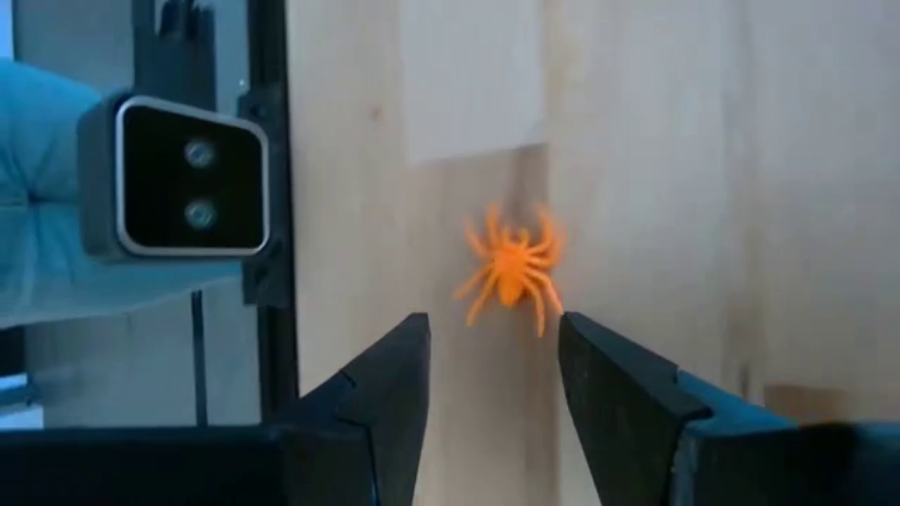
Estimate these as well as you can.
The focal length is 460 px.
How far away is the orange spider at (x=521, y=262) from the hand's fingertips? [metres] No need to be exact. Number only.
0.02
